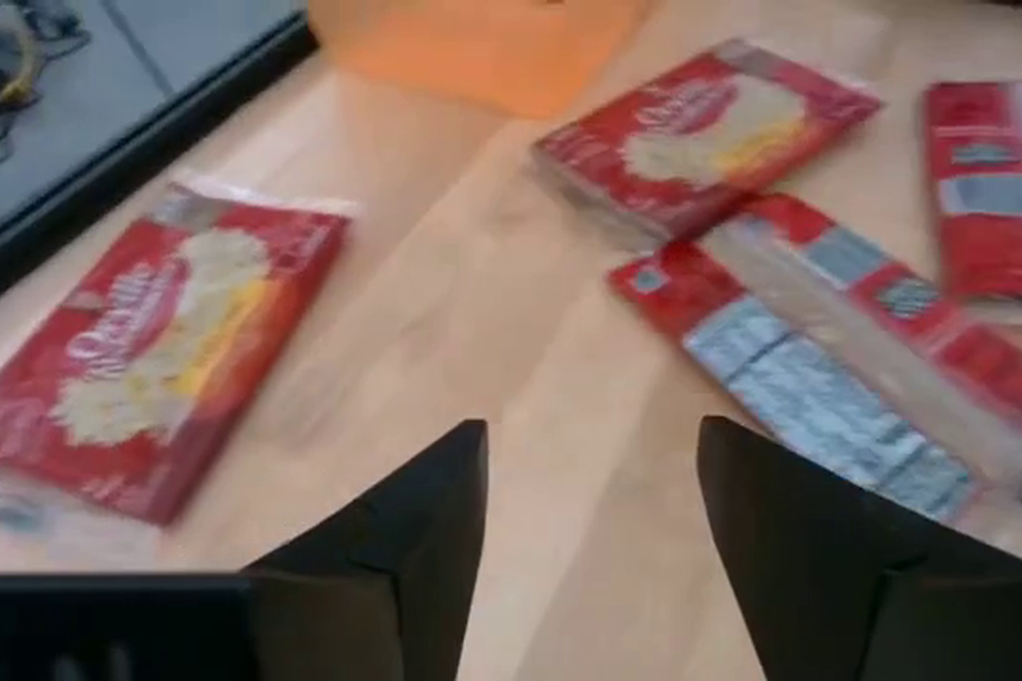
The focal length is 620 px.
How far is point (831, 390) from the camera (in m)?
0.23
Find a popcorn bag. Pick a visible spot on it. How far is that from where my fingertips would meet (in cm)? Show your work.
Where the fingertips would meet: at (593, 453), depth ≈ 11.0 cm
Popcorn bag: at (74, 453), depth ≈ 23.3 cm
Forward = object depth - fingertip depth = 23.3 - 11.0 = 12.3 cm
Right of the fingertips ≈ -18.7 cm
Down from the fingertips ≈ 2.2 cm
Distance = sqrt(forward^2 + right^2 + down^2) = sqrt(12.3^2 + (-18.7)^2 + 2.2^2) = 22.5 cm
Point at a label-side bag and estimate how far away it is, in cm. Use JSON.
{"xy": [886, 386], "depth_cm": 23.6}
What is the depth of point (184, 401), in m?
0.25
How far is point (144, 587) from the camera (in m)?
0.04
